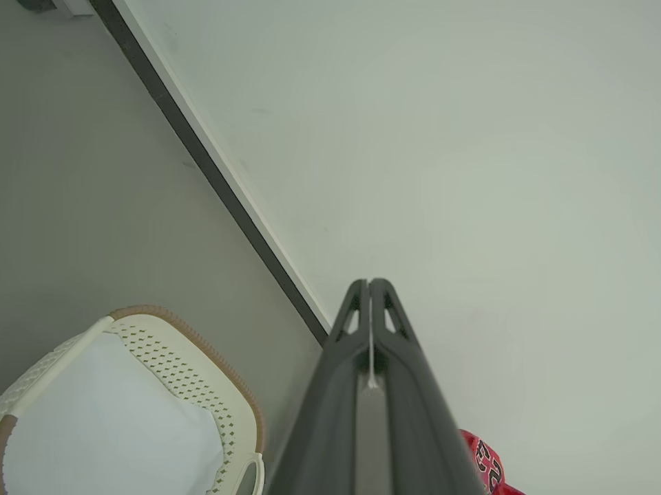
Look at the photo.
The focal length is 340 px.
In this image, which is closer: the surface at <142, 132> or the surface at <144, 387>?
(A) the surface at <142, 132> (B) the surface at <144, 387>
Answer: B
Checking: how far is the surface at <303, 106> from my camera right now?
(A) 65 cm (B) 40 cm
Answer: A
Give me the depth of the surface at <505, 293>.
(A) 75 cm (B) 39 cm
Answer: A
